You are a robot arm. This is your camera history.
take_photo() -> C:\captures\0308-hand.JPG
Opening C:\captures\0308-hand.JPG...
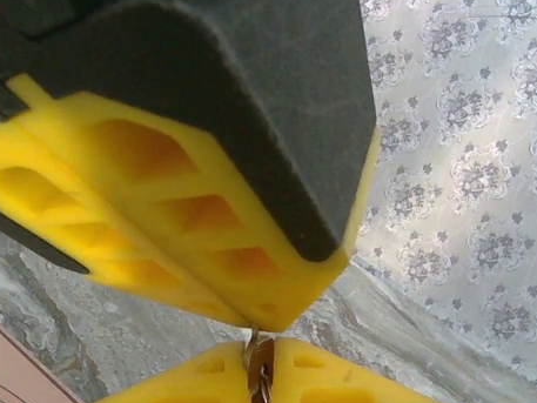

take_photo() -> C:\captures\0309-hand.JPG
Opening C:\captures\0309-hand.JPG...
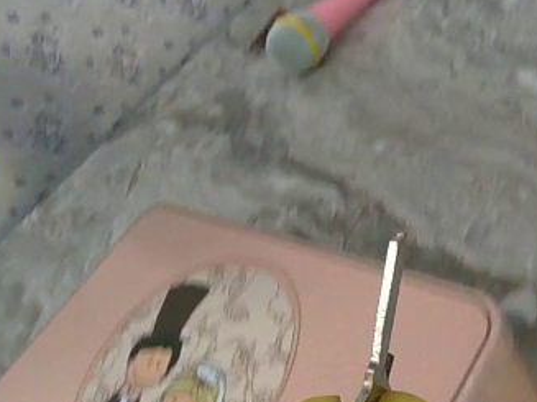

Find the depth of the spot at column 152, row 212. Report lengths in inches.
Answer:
15.4
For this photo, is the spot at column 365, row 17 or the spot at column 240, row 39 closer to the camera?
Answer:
spot at column 365, row 17
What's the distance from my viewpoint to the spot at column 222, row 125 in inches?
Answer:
23.8
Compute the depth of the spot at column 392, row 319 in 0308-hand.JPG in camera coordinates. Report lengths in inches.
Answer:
20.3
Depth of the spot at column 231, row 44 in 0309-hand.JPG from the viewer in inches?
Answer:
28.4
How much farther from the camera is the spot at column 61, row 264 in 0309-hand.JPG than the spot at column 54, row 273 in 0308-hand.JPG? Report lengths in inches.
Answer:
9.2
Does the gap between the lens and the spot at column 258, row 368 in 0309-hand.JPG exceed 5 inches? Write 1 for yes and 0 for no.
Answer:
1
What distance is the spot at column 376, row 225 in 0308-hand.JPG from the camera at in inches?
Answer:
24.7
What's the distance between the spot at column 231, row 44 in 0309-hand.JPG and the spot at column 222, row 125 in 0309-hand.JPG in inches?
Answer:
6.1
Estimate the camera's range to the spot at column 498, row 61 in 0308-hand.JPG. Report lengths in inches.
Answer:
20.9
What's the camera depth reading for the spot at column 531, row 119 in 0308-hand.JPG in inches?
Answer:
20.6
